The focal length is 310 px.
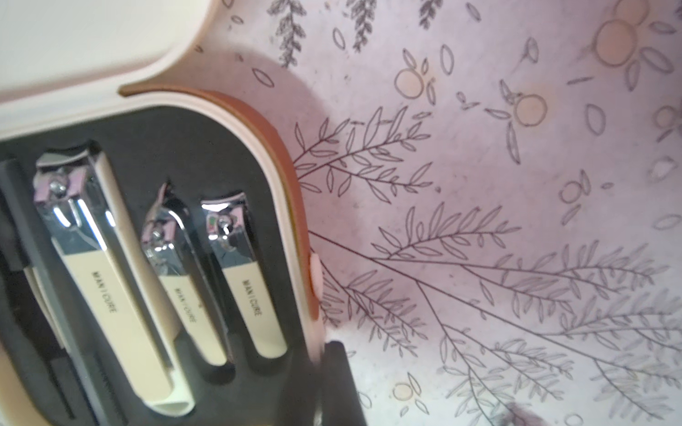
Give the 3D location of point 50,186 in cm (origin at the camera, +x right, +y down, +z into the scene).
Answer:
(-7.2, -0.6, 7.0)

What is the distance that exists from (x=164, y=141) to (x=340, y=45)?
0.051m

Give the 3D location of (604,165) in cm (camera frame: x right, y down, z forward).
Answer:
(7.5, -1.3, 9.5)

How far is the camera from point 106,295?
83 mm

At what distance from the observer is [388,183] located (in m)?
0.094

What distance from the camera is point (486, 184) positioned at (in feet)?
0.311

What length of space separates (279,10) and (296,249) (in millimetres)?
59

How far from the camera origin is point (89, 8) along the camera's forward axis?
6.7 centimetres

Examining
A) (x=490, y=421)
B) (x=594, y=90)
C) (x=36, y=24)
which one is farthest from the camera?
(x=490, y=421)

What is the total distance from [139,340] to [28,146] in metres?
0.058

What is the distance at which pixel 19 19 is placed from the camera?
66 millimetres

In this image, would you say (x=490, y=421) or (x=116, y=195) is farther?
(x=490, y=421)

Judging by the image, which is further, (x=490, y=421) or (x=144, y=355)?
(x=490, y=421)

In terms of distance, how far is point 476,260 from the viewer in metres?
0.103

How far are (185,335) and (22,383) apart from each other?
0.187 ft

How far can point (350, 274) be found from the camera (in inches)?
4.09

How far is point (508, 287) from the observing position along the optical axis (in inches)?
4.20

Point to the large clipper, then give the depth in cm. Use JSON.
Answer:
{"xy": [105, 295], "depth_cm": 8.3}
